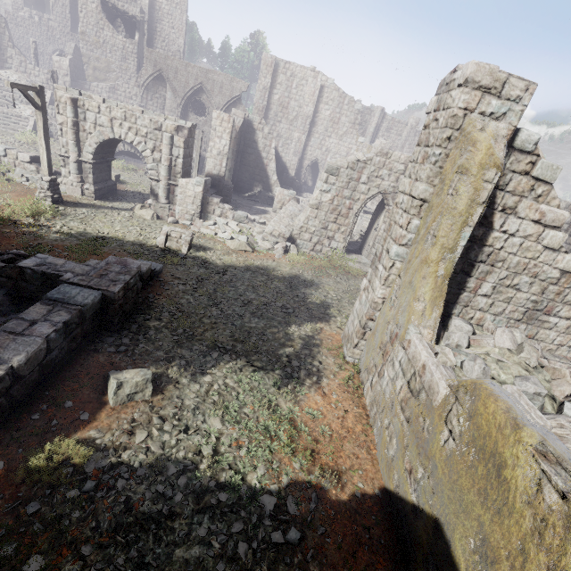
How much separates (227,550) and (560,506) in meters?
3.83

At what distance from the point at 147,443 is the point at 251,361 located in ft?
9.58

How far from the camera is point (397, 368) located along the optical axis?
5922 mm

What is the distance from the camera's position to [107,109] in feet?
45.3

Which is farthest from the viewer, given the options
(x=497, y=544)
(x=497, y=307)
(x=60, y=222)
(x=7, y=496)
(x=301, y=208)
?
(x=301, y=208)

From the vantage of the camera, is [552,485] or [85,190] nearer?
[552,485]

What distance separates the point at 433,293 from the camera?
232 inches

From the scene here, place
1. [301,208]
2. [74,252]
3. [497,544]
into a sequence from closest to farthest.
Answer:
[497,544], [74,252], [301,208]

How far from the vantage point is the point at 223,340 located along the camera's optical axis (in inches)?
307

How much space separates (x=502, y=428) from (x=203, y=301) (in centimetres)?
806

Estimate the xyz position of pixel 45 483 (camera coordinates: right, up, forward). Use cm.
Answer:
(-335, -275, 397)

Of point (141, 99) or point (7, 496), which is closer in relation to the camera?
point (7, 496)

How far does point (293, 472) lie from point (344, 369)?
11.2ft

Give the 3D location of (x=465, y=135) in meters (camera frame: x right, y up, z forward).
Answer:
(3.54, 2.96, 5.62)

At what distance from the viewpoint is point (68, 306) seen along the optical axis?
5855 mm

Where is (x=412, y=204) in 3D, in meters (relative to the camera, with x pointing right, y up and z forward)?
(2.90, 1.84, 6.51)

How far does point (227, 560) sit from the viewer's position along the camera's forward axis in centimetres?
377

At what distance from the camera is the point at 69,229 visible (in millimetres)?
11797

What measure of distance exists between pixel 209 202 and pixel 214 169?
15.2ft

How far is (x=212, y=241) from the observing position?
14.7 m

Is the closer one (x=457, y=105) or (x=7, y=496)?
(x=7, y=496)

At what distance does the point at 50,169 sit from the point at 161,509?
15.2 m

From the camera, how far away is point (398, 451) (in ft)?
16.5
